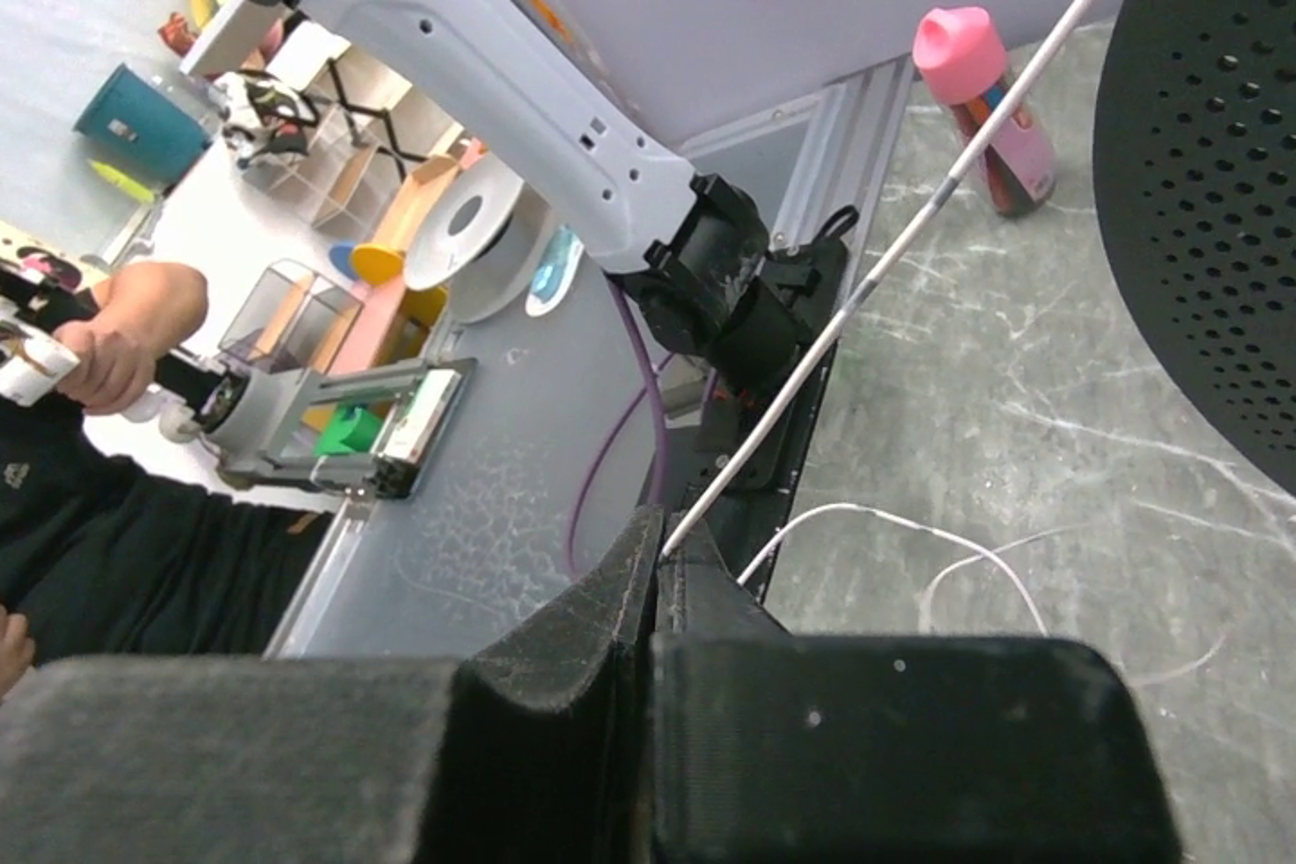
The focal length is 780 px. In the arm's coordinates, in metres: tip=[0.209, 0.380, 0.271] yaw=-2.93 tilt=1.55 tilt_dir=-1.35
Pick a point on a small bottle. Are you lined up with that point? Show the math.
Small bottle: at (958, 45)
Where the gripper would land, going straight down: (1049, 803)
Gap right in the picture ≈ 0.080 m (as if seen from straight overhead; perspective puts the point's pixel left of the landing spot)
Gap up in the picture ≈ 0.329 m
Picture right, in the arm's axes = (cos(yaw), sin(yaw)) = (cos(-2.93), sin(-2.93)) = (-0.978, -0.210)
Picture up, in the arm's axes = (-sin(yaw), cos(yaw)) = (0.210, -0.978)
Move = gap right × picture right + gap up × picture up = 0.080 × (-0.978, -0.210) + 0.329 × (0.210, -0.978) = (-0.009, -0.339) m
New position = tip + move = (0.209, 0.380) + (-0.009, -0.339) = (0.200, 0.041) m
Distance to move = √((-0.009)² + (-0.339)²) = 0.339 m
Lined up (within 0.02 m)? 0.339 ≥ 0.02, so no
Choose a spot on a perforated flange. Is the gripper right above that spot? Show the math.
Perforated flange: at (1271, 121)
Where the gripper would land, going straight down: (1049, 803)
Gap right in the picture ≈ 0.107 m
Gap up in the picture ≈ 0.014 m
Picture right, in the arm's axes = (cos(yaw), sin(yaw)) = (cos(-2.93), sin(-2.93)) = (-0.978, -0.210)
Picture up, in the arm's axes = (-sin(yaw), cos(yaw)) = (0.210, -0.978)
Move = gap right × picture right + gap up × picture up = 0.107 × (-0.978, -0.210) + 0.014 × (0.210, -0.978) = (-0.102, -0.036) m
New position = tip + move = (0.209, 0.380) + (-0.102, -0.036) = (0.107, 0.344) m
Distance to move = √((-0.102)² + (-0.036)²) = 0.108 m
Lined up (within 0.02 m)? 0.108 ≥ 0.02, so no
